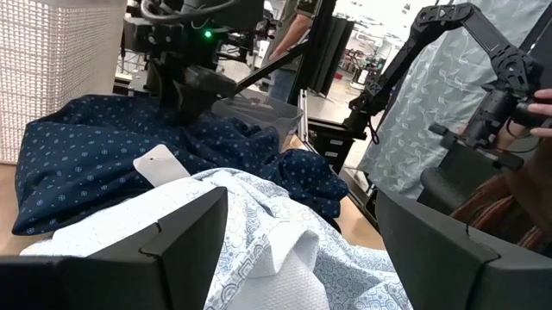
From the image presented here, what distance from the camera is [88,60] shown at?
44.1cm

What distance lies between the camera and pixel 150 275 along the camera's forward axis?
0.176 ft

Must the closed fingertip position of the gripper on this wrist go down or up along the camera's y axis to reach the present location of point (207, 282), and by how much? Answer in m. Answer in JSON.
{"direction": "down", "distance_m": 0.020}

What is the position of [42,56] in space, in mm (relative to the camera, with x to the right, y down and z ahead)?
(-250, -108, 294)

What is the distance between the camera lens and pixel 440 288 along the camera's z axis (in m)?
0.071

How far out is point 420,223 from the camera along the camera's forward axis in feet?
0.256

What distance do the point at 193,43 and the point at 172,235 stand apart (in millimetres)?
294

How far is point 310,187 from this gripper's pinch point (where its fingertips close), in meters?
0.301

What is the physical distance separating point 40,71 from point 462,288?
1.313ft

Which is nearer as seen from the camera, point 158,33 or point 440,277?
point 440,277

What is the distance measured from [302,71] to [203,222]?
90.7 cm

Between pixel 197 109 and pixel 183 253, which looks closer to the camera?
pixel 183 253

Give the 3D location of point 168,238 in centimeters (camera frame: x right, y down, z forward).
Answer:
(-2.6, 1.9, 6.6)

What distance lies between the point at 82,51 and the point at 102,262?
0.480 meters

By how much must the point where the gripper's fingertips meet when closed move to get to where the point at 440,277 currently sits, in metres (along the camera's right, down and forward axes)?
(0.032, 0.012, -0.038)

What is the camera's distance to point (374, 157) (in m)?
2.888

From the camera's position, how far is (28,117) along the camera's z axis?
31.4 centimetres

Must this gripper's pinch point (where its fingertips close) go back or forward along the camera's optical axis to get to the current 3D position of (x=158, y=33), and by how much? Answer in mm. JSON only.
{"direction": "forward", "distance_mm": 192}

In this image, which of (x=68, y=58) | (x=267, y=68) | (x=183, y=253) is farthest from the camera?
(x=267, y=68)

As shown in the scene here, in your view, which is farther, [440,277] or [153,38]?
[153,38]

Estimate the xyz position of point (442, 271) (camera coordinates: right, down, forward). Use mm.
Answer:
(42, 29, 70)

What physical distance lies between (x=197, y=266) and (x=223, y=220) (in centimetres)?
2.5

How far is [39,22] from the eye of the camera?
0.906 feet

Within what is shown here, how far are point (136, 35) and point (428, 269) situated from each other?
0.335m

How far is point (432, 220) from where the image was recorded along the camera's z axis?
7.8 cm

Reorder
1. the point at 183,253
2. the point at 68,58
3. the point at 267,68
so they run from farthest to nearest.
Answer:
the point at 267,68 → the point at 68,58 → the point at 183,253

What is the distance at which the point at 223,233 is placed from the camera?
0.330 ft
